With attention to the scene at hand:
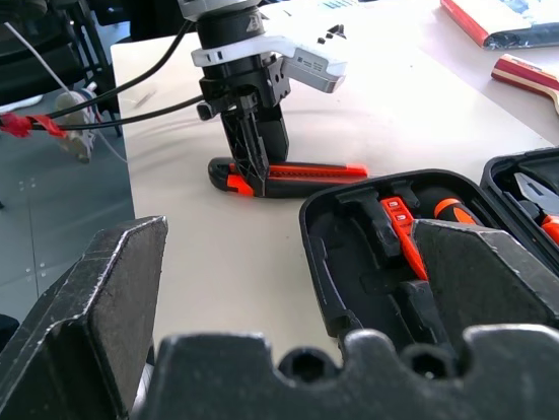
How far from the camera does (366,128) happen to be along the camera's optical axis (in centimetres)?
39.2

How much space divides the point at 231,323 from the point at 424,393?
8.45 inches

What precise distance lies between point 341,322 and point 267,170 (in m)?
0.14

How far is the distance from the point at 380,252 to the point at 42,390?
233 millimetres

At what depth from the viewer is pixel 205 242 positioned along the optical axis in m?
0.30

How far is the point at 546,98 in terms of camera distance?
1.385 feet

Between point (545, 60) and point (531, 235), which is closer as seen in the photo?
point (531, 235)

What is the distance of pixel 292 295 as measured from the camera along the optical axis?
262 mm

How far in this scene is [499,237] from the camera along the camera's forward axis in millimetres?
75

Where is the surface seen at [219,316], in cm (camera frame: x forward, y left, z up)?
(25.3, 3.8, -6.7)

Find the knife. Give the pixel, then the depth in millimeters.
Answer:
[315,170], 332 millimeters

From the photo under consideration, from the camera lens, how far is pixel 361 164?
1.157ft

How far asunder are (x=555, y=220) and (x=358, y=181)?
128 mm

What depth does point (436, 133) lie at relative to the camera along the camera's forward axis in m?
0.38

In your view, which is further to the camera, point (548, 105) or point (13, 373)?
point (548, 105)

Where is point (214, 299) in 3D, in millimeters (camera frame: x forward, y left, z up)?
(261, 42, -59)

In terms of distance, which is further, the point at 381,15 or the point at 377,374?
the point at 381,15

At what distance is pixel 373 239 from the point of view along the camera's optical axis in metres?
0.27
